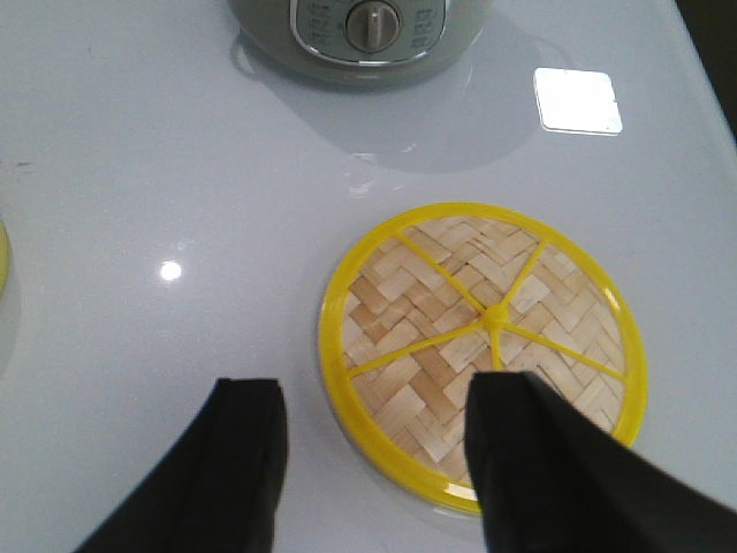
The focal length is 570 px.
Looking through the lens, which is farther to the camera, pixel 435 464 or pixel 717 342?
pixel 717 342

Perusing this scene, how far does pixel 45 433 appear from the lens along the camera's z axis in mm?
345

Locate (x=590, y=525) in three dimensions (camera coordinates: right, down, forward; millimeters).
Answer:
(30, 34, 75)

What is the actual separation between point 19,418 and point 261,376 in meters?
0.146

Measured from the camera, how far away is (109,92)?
19.34 inches

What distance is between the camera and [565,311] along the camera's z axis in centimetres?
38.6

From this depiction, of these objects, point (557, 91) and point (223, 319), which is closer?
point (223, 319)

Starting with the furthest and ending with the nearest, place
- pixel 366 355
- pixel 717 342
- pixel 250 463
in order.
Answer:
pixel 717 342, pixel 366 355, pixel 250 463

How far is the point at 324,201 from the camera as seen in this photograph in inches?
17.88

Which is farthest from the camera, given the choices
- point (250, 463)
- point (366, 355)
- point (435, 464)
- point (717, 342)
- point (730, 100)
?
point (730, 100)

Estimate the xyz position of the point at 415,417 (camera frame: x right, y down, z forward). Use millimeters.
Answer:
(30, 93, 344)

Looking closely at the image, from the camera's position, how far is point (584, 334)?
382 millimetres

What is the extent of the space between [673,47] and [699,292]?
29.6 centimetres

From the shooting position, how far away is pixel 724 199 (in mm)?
493

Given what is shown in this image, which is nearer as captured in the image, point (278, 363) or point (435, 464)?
point (435, 464)

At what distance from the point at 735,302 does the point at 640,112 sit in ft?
0.658

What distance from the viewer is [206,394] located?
1.203ft

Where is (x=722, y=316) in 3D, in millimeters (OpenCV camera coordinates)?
(271, 40, 434)

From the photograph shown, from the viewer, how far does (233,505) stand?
0.256 feet

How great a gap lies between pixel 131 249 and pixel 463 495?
0.282 metres

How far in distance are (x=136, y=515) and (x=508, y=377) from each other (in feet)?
0.225

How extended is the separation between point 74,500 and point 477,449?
0.311m

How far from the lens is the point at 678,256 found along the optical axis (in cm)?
45.8
